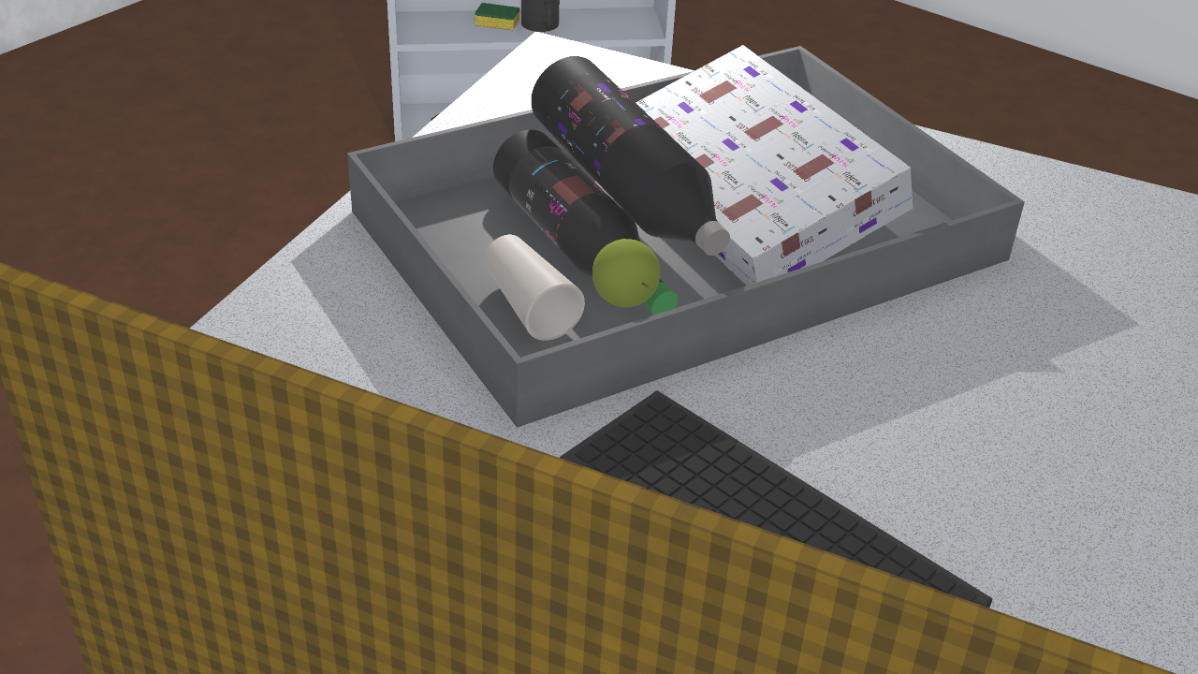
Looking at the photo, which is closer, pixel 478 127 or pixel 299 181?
pixel 478 127

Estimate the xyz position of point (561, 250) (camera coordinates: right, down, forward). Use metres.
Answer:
(-0.040, -0.091, 1.463)

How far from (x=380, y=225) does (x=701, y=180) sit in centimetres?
34.2

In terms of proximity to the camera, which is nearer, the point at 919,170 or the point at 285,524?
the point at 285,524

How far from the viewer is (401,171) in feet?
5.03

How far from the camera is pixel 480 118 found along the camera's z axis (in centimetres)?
171.4

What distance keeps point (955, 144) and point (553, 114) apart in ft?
1.74

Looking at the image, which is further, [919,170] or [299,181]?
[299,181]

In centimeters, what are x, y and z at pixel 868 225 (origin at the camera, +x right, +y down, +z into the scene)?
(28.2, -11.7, 145.8)

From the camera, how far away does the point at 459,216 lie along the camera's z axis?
5.035 feet

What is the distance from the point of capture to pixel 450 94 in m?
3.39

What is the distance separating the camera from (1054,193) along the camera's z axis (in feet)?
5.35

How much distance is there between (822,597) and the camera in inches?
35.04

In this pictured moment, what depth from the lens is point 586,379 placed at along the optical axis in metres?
1.28

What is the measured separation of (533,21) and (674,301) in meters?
1.95

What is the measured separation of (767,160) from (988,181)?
24.0cm

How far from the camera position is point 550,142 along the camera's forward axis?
1529 millimetres
